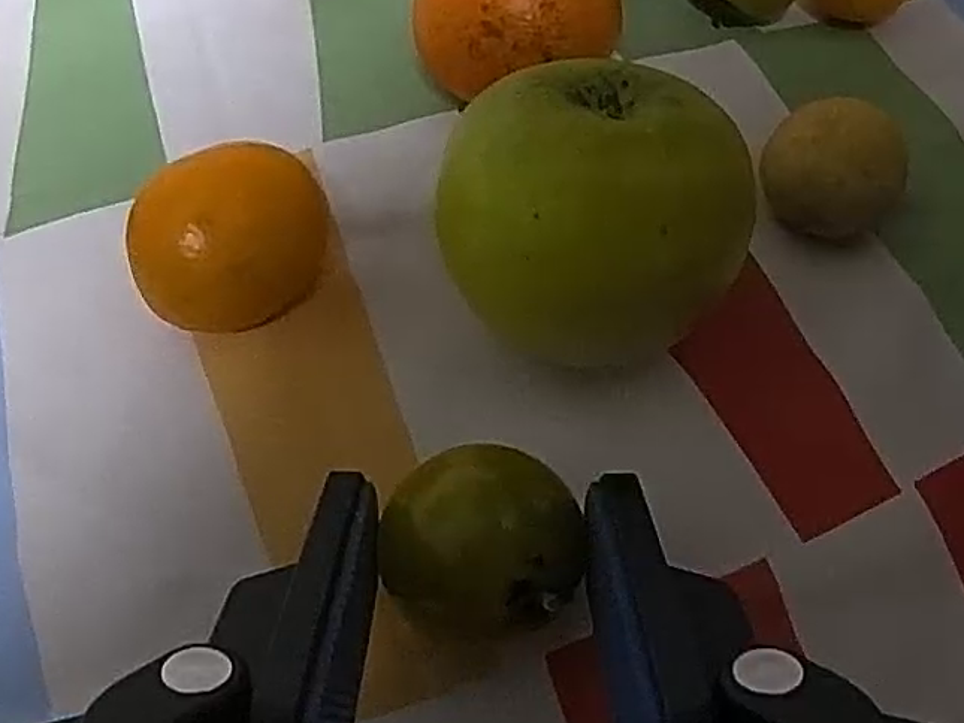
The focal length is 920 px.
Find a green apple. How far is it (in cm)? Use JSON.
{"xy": [594, 212], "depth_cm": 12.4}
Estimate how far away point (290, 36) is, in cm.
20.8
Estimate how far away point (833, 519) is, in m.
0.136
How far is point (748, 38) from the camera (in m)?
0.207
